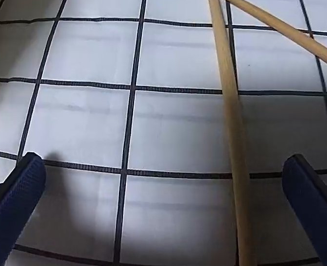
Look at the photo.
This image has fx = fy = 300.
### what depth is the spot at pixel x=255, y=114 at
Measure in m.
I'd say 0.128 metres.

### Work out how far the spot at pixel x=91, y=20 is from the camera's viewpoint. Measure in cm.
It's about 14.6 centimetres away.

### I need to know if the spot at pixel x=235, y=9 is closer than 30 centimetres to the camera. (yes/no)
yes

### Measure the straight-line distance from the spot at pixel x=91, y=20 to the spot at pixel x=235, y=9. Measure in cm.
Approximately 7.9 centimetres.

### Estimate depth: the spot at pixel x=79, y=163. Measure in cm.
12.1 centimetres from the camera.

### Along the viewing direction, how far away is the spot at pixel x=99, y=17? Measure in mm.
It's about 147 millimetres away.

